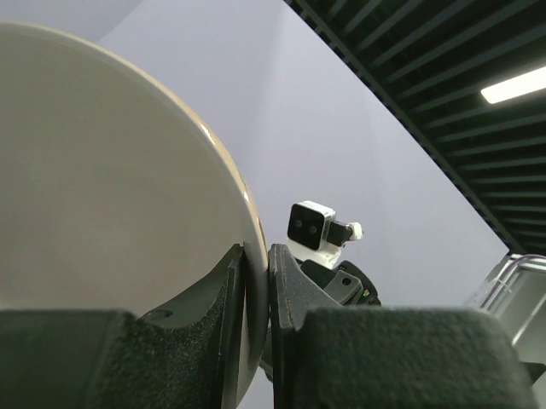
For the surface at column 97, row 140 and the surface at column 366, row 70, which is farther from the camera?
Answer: Measured from the camera, the farther of the surface at column 97, row 140 and the surface at column 366, row 70 is the surface at column 366, row 70.
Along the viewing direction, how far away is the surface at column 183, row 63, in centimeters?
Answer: The picture puts the surface at column 183, row 63 at a depth of 65.2 cm.
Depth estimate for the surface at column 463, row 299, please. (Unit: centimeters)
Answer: The surface at column 463, row 299 appears at a camera distance of 83.7 cm.
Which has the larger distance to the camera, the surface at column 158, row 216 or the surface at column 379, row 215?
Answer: Between the surface at column 158, row 216 and the surface at column 379, row 215, the object deeper in the scene is the surface at column 379, row 215.
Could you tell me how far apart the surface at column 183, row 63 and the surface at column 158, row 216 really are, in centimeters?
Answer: The 3D distance between the surface at column 183, row 63 and the surface at column 158, row 216 comes to 57.3 cm.
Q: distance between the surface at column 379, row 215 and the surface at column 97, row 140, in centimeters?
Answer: Going straight from the surface at column 379, row 215 to the surface at column 97, row 140 covers 68.9 cm.
